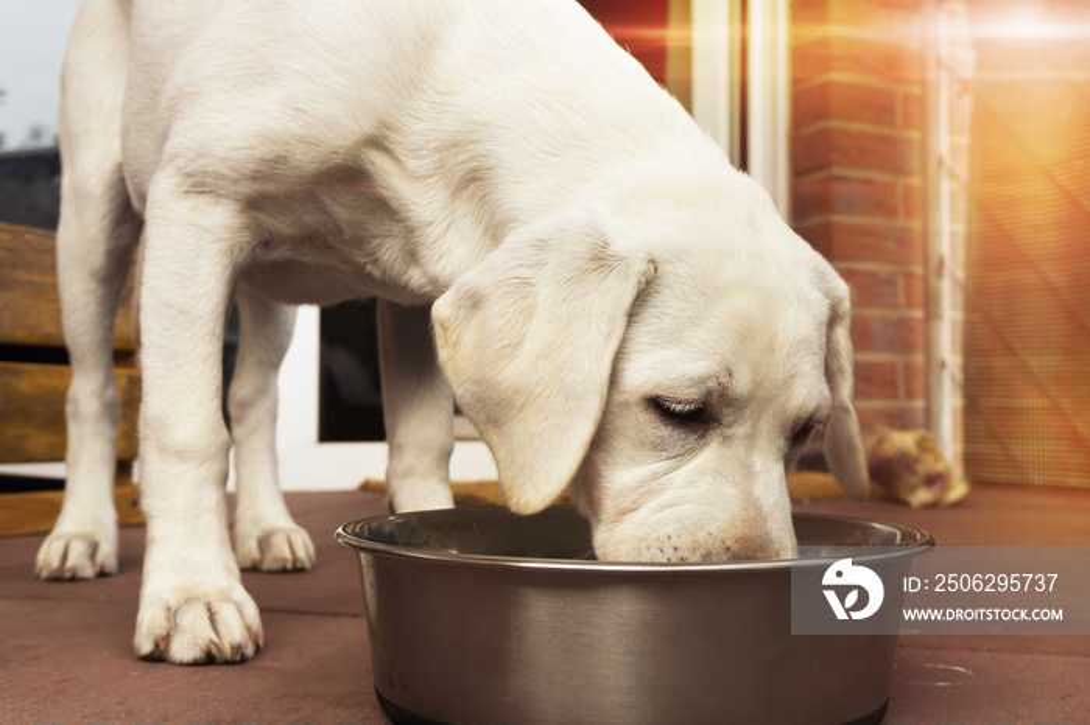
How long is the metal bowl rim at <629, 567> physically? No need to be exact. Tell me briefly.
My estimate is 240 mm.
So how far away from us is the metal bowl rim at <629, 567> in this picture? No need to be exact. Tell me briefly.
Looks like 603 mm.
